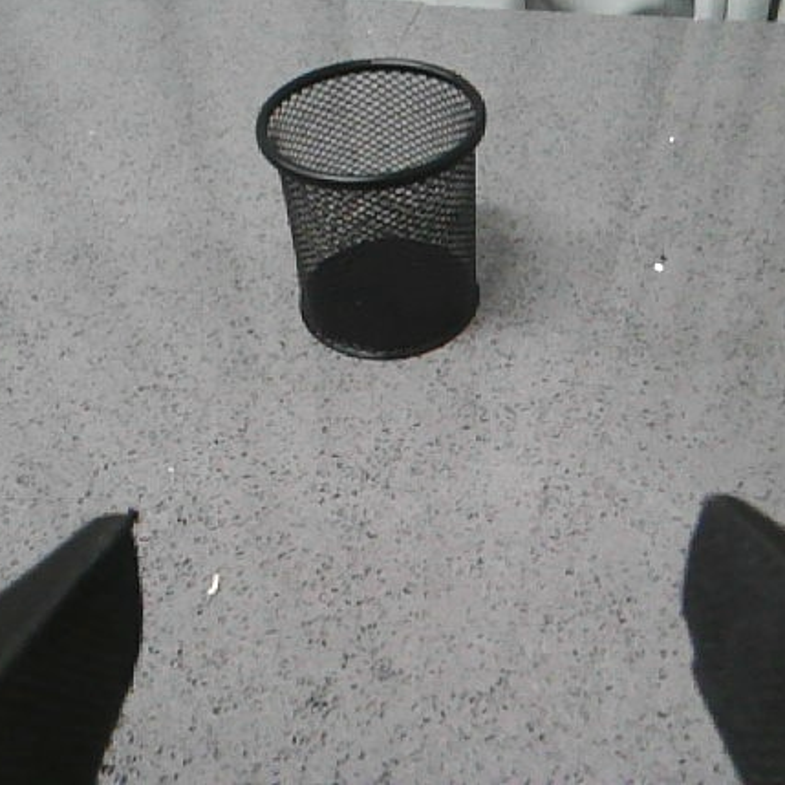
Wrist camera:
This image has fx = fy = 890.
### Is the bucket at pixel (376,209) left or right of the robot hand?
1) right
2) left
2

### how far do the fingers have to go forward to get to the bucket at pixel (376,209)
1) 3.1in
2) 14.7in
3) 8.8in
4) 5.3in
3

